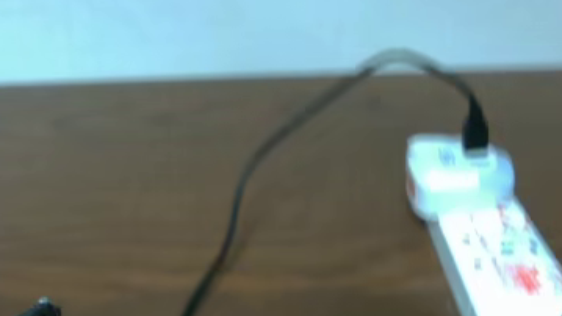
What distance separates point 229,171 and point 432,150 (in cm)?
17.9

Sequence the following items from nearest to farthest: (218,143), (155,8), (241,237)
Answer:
(241,237) < (218,143) < (155,8)

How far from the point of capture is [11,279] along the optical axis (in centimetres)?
34.7

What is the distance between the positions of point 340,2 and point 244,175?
0.250 m

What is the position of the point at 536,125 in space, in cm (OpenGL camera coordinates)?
(24.8, 3.1, -48.1)

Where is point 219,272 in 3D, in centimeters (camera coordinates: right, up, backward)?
(-4.0, -7.7, -34.1)

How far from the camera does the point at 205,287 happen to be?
33.2 cm

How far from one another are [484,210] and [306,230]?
125 millimetres

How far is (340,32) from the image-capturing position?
0.585 meters

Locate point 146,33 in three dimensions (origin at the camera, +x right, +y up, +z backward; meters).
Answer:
(-0.159, 0.147, -0.604)

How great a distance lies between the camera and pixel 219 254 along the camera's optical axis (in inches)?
14.08

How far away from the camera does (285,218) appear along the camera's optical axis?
38.8 centimetres

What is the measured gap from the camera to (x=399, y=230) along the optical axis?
36.8 cm

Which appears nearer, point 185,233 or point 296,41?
point 185,233

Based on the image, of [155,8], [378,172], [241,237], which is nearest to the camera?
[241,237]

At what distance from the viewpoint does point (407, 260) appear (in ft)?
1.119

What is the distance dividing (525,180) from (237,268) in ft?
0.806

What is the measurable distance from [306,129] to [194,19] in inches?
7.94

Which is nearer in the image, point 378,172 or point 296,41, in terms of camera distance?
point 378,172

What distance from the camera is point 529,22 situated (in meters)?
0.560

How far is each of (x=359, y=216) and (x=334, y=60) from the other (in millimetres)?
273

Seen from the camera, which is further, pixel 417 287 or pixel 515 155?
pixel 515 155

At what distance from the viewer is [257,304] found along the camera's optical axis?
31.7 centimetres
